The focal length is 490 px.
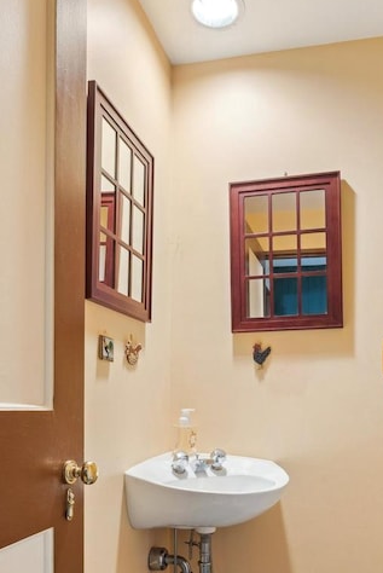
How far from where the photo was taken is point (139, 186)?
1833 millimetres

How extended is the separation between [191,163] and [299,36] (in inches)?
23.9

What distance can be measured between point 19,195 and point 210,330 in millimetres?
1145

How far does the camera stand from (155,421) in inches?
70.3

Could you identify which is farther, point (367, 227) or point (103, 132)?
point (367, 227)

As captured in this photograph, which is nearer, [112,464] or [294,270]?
[112,464]

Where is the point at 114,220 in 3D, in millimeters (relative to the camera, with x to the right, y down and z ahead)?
(-227, -177, 1597)

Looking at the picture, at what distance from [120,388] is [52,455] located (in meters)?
0.63

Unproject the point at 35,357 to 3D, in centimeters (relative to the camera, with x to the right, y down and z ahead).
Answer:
(-29, 14, 93)

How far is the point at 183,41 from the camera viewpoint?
2.15 metres

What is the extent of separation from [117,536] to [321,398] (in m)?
0.89

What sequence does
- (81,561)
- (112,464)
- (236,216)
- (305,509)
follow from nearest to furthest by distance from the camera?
1. (81,561)
2. (112,464)
3. (305,509)
4. (236,216)

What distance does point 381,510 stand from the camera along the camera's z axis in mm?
1627

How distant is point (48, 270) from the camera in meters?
0.99

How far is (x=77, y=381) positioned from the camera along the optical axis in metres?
1.04

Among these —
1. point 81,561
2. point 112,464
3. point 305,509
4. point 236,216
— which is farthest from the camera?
point 236,216

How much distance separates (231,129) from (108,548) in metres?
1.64

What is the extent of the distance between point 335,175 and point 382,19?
22.1 inches

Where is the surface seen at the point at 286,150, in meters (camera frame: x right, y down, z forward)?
(0.38, -0.50, 2.05)

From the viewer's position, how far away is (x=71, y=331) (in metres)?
1.04

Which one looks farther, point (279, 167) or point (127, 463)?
point (279, 167)

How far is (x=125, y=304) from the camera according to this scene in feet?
5.19

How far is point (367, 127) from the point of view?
199 centimetres
